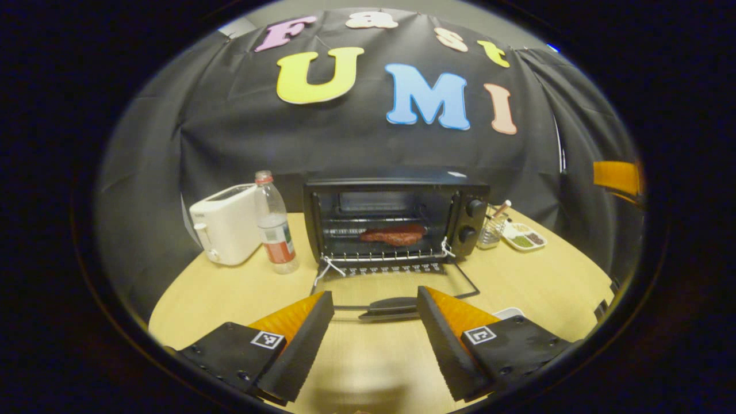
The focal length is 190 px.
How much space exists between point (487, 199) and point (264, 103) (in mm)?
764

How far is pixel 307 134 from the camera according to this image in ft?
1.84

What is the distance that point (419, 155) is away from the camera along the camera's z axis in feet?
2.07

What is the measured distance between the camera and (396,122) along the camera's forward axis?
1.910 ft

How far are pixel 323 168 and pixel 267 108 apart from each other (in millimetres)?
348

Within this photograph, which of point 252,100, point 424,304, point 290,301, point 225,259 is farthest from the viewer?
point 252,100

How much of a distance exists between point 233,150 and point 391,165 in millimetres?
609

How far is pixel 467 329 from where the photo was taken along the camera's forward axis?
0.226 ft

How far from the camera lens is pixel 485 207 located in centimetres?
31.5

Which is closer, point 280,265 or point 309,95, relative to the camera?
point 280,265

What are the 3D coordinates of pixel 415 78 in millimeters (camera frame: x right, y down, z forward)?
(183, -581, 521)

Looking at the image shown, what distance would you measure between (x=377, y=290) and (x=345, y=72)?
77.1cm

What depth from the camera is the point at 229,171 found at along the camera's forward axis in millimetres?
556

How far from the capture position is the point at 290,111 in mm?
514

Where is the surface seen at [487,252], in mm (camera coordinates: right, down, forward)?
(320, 129, 404)

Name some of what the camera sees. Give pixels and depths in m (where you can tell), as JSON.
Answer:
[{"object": "white toaster", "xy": [224, 230], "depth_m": 0.307}, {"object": "plastic bottle", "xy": [275, 222], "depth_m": 0.307}, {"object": "wire basket", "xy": [493, 230]}, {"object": "wooden table", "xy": [241, 287], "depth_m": 0.288}, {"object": "black electric oven", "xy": [468, 195], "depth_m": 0.311}]

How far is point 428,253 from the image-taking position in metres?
0.38

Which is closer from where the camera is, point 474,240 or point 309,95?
point 474,240
